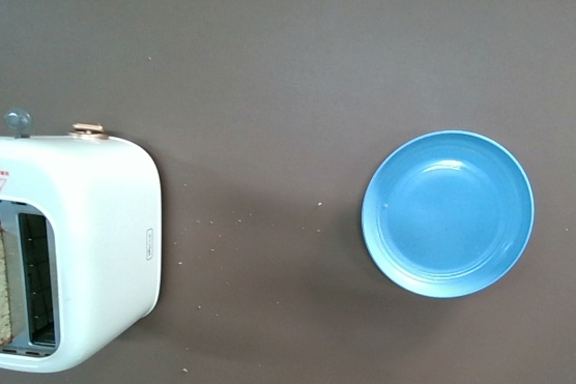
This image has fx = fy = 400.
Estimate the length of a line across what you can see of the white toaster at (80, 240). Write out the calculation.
True size ≈ 25.3 cm
Opposite edges: (80, 125), (80, 361)
Size in the image = 361 - 125 = 236 px
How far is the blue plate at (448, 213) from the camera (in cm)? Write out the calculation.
True size ≈ 19.6 cm
Opposite edges: (363, 213), (534, 213)
Size in the image = 534 - 363 = 171 px
Depth = focal length · true size / size in the image = 400 · 19.6 / 171 = 45.8 cm
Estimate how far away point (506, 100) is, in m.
0.457
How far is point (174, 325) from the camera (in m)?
0.546
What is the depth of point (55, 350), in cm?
37.8
